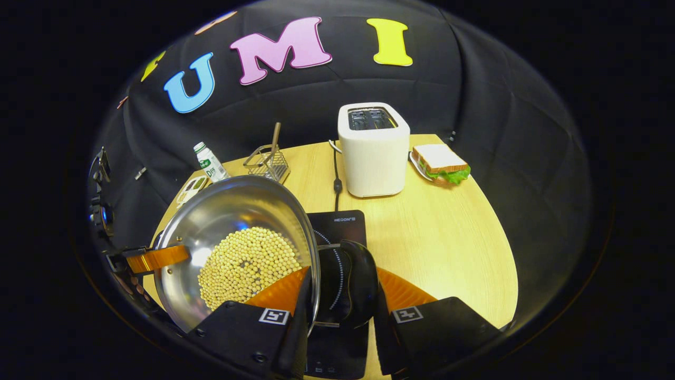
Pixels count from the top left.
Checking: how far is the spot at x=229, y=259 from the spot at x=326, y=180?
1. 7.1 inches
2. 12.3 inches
2. 12.3 inches
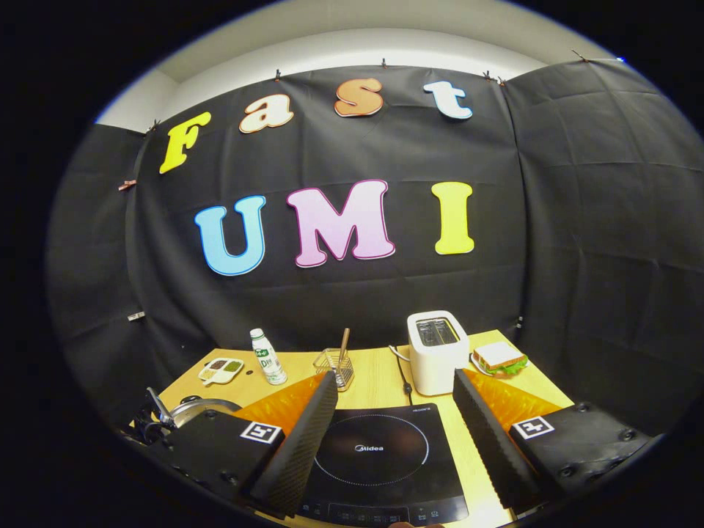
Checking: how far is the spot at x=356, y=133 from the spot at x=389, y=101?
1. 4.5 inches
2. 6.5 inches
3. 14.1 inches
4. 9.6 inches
4. 9.6 inches
